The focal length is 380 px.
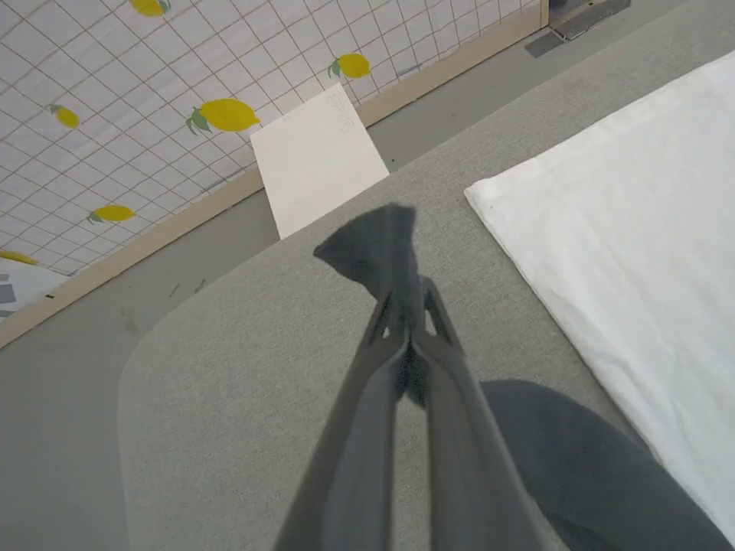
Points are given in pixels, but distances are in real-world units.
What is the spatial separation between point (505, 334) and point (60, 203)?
880 mm

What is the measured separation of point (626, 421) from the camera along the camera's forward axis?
20.9 cm

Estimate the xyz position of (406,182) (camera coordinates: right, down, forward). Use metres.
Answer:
(0.035, -0.086, 0.343)

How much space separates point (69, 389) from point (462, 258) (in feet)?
3.491

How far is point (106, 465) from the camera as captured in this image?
830mm

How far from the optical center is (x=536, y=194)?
27.7cm

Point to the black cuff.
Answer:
[376, 245]

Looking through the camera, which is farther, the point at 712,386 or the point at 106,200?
the point at 106,200

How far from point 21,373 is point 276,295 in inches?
43.05

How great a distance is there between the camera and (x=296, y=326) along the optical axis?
326 mm

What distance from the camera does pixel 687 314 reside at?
0.690ft

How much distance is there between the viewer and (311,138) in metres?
0.718

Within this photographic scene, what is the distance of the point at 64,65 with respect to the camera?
56.5 cm

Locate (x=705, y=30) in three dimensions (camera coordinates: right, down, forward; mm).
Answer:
(287, -208, 280)

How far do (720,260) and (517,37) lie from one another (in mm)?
787

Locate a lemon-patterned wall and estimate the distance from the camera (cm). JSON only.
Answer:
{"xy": [138, 76], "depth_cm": 61.7}

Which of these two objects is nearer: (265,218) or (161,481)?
(161,481)

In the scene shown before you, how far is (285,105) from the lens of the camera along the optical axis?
751mm

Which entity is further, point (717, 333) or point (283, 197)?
point (283, 197)
